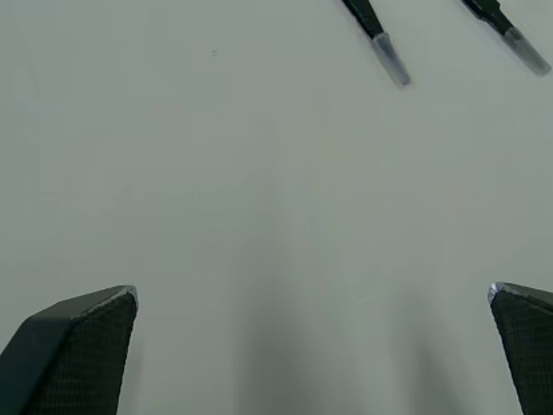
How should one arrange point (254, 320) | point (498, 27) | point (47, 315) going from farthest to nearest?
1. point (498, 27)
2. point (254, 320)
3. point (47, 315)

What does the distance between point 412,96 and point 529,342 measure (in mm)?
95

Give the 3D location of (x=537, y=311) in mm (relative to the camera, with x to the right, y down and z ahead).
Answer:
(42, 17, 83)

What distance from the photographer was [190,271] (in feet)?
0.425

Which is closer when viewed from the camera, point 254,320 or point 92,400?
point 92,400

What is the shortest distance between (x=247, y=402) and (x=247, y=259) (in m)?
0.036

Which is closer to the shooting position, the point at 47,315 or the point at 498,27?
the point at 47,315

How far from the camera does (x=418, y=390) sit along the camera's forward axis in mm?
115

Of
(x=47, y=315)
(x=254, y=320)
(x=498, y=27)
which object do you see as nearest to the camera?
(x=47, y=315)

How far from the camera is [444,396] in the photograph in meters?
0.114

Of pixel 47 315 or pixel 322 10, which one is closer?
pixel 47 315

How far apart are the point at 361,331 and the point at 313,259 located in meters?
0.022

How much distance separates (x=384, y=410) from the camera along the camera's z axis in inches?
4.41

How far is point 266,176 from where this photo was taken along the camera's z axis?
147 millimetres

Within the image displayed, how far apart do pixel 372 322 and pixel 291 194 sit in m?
0.041

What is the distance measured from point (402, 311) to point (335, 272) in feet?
0.061

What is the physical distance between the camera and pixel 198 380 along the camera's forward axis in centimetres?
11.3

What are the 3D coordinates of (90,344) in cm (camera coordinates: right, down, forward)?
(-2.7, 2.0, 7.5)

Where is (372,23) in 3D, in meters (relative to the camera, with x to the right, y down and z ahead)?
(0.032, -0.062, 0.182)

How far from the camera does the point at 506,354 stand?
0.318 ft

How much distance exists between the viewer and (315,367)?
4.60 inches

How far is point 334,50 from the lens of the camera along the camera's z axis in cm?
17.5

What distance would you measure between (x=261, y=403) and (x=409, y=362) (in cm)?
3.5
